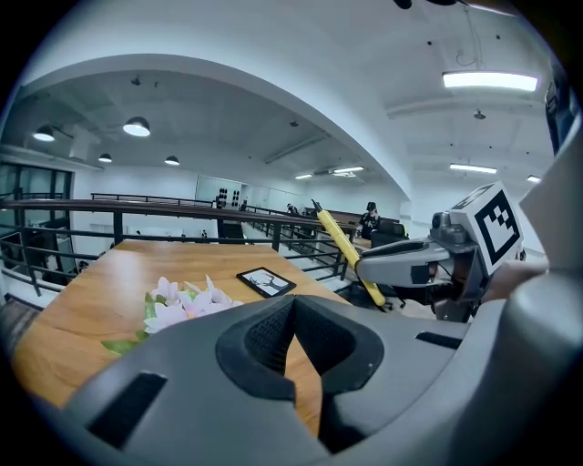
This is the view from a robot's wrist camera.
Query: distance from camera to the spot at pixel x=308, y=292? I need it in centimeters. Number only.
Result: 52.3
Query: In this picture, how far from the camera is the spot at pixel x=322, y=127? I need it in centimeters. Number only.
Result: 141.7
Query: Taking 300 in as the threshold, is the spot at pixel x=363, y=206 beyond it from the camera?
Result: No
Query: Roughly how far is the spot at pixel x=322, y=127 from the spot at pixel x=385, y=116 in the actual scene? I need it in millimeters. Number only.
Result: 2027
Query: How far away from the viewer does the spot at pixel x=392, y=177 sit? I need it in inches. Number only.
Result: 92.3
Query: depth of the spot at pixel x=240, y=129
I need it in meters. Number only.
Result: 3.353
